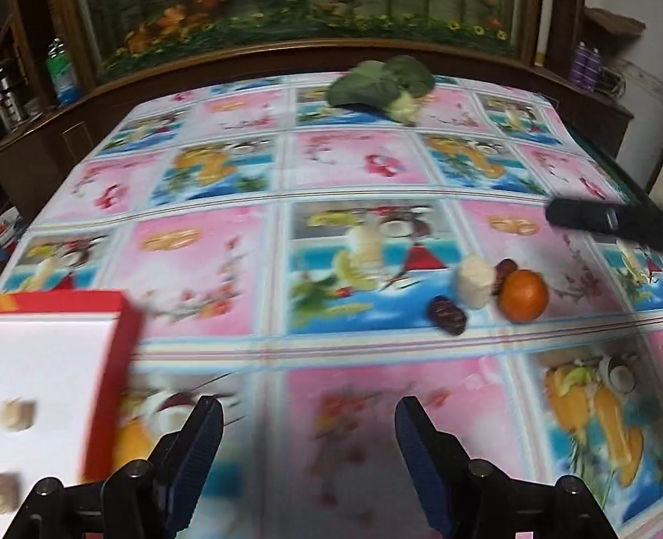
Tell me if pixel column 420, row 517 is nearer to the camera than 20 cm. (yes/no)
yes
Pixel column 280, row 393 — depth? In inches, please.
It's about 6.6 in away.
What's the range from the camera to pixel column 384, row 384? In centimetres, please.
17.1 cm or so.
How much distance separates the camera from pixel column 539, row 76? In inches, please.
Pixel column 539, row 76 sits about 40.4 in away.
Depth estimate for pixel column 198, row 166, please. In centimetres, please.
Roughly 33.7 cm from the viewpoint.
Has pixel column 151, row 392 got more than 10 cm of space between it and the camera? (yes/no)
yes
